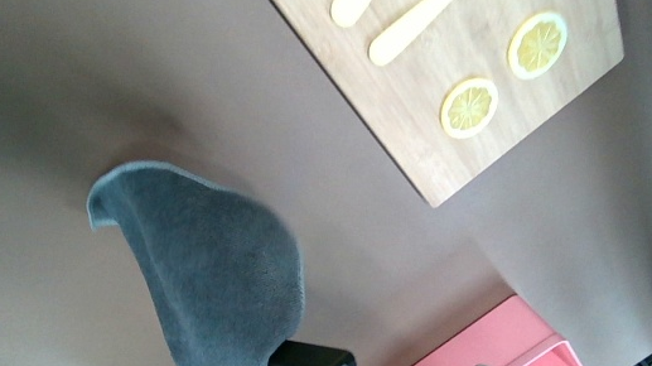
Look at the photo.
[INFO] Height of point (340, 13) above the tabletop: 0.7 in
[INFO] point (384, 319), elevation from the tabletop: 0.0 in
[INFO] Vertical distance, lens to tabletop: 14.6 in
